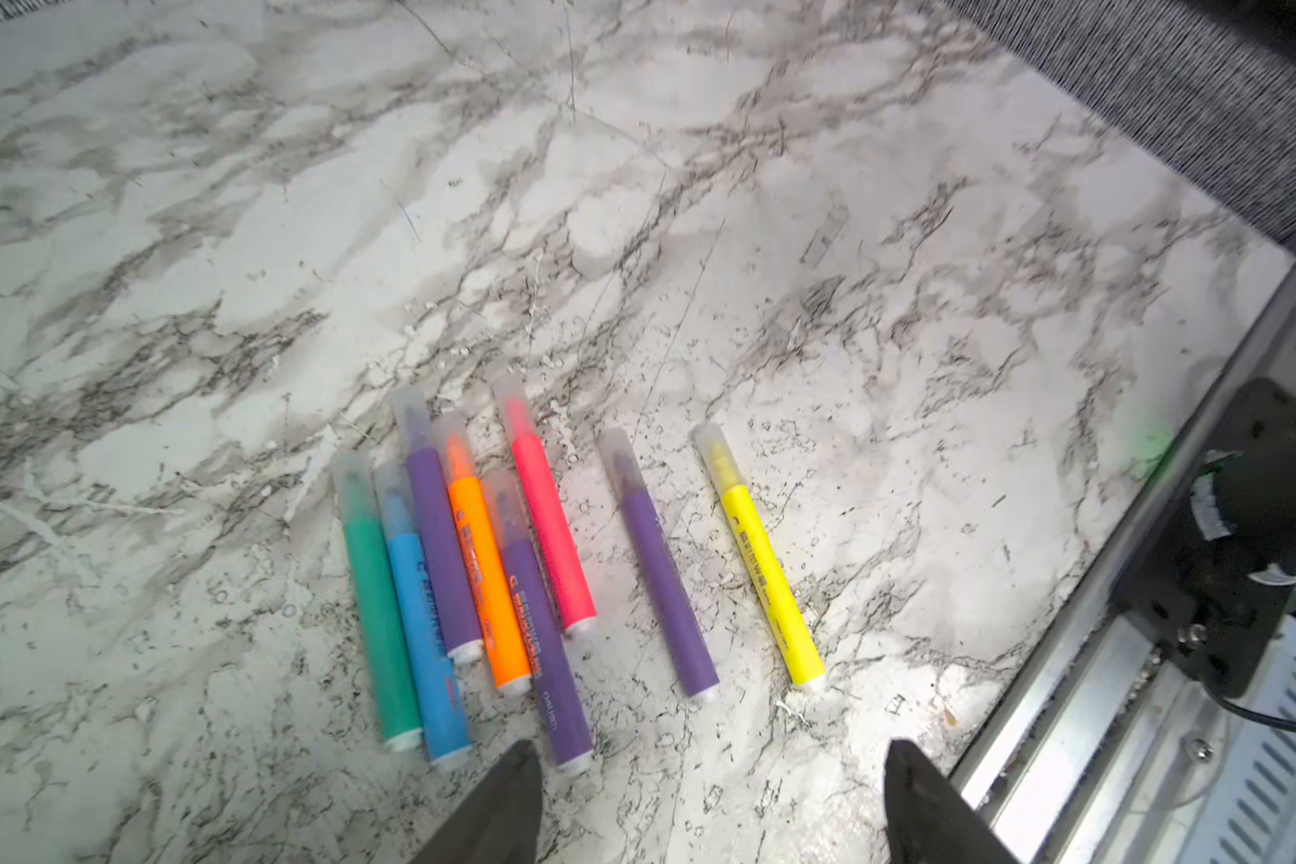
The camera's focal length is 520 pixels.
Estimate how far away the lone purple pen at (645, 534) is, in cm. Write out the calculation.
Actual size ≈ 13.4 cm
Edge pixels: (606, 428), (705, 696)
Apparent size = sqrt((705 - 606)^2 + (696 - 428)^2) = 286 px
Distance from the camera = focal length * actual size / apparent size = 520 * 13.4 / 286 = 24.4 cm
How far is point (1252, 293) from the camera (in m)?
0.378
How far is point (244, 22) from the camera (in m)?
0.362
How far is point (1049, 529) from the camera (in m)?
0.291
